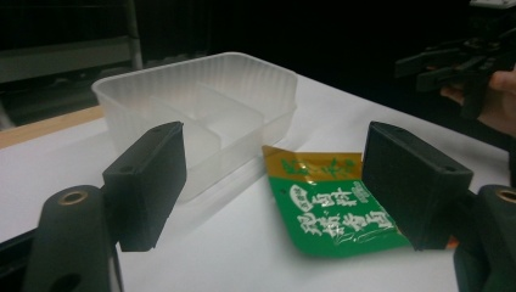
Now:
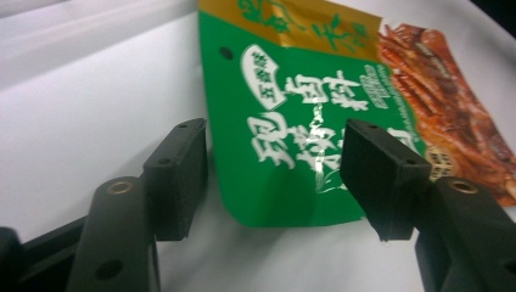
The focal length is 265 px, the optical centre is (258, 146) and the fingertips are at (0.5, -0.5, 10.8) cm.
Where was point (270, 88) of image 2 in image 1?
[305, 202]
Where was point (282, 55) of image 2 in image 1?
[308, 186]
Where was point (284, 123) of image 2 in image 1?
[314, 217]
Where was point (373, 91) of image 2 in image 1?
[359, 195]
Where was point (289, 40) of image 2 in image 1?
[310, 178]
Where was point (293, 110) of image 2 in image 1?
[318, 210]
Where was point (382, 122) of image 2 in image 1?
[366, 209]
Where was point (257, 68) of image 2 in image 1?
[297, 195]
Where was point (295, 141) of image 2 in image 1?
[321, 224]
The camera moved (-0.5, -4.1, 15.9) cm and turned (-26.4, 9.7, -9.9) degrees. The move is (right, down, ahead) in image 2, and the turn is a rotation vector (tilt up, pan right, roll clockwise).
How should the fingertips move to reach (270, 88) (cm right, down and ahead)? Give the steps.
In image 1: (305, 202)
Lens distortion: small, but the shift is too small to rely on once the turn is undone
Estimated depth ≈ 13.2 cm
Right of the camera = (x − centre x) × depth ÷ focal length = (270 − 258) × 13.2 ÷ 265 = 0.6 cm
Down from the camera = (y − centre y) × depth ÷ focal length = (88 − 146) × 13.2 ÷ 265 = -2.9 cm
Offset = (right, down, depth) − fingertips = (0.6, -2.9, 13.2) − (0.5, -0.5, 10.8) = (0.1, -2.4, 2.4) cm
Between the fingers? no
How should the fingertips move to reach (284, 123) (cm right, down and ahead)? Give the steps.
In image 1: (314, 217)
Lens distortion: small
Corrected for the turn = (314, 217) rotated by (26.4, -9.7, 9.9) degrees = (265, 97)
Parallax in y = 97 − 123 = -26 px
Pixels from centre = 97 − 146 = -49 px
Depth = (focal length × move down − pixels from centre × move ahead) ÷ parallax = (265 × (-4.1) − (-49) × 15.9) ÷ (-26) = (-1086.5 − (-779.1)) ÷ (-26) = -307.4 ÷ (-26) = 11.8 cm
Right of the camera = (x − centre x) × depth ÷ focal length = (284 − 258) × 11.8 ÷ 265 = 1.2 cm
Down from the camera = (y − centre y) × depth ÷ focal length = (123 − 146) × 11.8 ÷ 265 = -1.0 cm
Offset = (right, down, depth) − fingertips = (1.2, -1.0, 11.8) − (0.5, -0.5, 10.8) = (0.7, -0.5, 1.0) cm
Between the fingers? maybe
